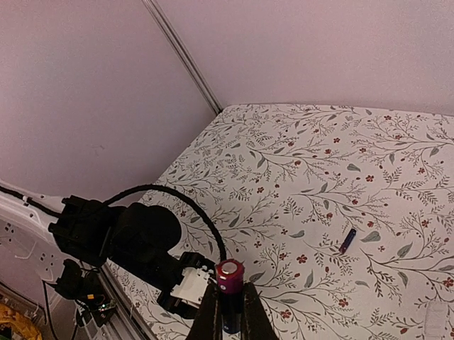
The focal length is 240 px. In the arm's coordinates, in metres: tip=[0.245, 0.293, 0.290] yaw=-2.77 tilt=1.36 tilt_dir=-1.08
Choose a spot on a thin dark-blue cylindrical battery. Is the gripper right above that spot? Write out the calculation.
Thin dark-blue cylindrical battery: pixel (229, 280)
Spot straight below the gripper: (231, 292)
Offset right in the image ≈ 0.008 m
Offset up in the image ≈ -0.002 m
Image right, in the arm's axes = (cos(yaw), sin(yaw)) = (cos(-2.77), sin(-2.77)) = (-0.932, -0.363)
Image up, in the arm's axes = (-sin(yaw), cos(yaw)) = (0.363, -0.932)
Move = offset right × image right + offset up × image up = 0.008 × (-0.932, -0.363) + (-0.002) × (0.363, -0.932) = (-0.008, -0.001) m
Target = tip + move = (0.245, 0.293) + (-0.008, -0.001) = (0.237, 0.292) m
Distance to move = √((-0.008)² + (-0.001)²) = 0.008 m
Lined up (within 0.02 m)? 0.008 < 0.02, so yes
